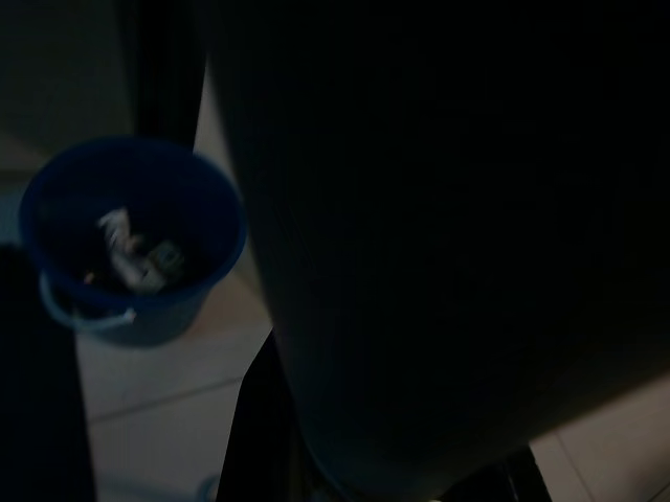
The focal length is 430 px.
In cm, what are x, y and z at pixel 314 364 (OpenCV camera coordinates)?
(-0.2, 1.7, 6.4)

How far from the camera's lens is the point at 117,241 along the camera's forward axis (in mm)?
686

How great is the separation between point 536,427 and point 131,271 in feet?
2.33

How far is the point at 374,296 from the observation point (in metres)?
0.05

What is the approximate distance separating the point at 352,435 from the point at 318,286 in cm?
2.3

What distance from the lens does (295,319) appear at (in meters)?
0.07

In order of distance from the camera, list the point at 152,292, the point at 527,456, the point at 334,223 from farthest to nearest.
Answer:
the point at 152,292 > the point at 527,456 > the point at 334,223

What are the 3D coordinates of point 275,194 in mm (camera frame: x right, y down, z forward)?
(-7, -7, 53)

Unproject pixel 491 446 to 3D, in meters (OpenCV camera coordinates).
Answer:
(0.023, 0.028, 0.059)

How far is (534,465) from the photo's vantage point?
92mm

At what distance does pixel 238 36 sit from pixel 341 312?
35 mm

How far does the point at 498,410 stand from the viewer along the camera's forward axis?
0.06 meters

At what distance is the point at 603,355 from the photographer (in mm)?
52

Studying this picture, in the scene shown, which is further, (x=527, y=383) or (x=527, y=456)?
(x=527, y=456)

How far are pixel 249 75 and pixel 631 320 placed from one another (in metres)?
0.05

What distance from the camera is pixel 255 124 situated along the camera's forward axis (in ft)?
0.16

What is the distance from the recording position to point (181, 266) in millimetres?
730

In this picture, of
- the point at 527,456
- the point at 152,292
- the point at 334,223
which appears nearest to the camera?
the point at 334,223

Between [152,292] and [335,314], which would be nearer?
[335,314]

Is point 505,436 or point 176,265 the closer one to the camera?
point 505,436

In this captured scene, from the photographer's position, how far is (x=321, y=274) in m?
0.06

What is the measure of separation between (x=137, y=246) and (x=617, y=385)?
77.4 centimetres
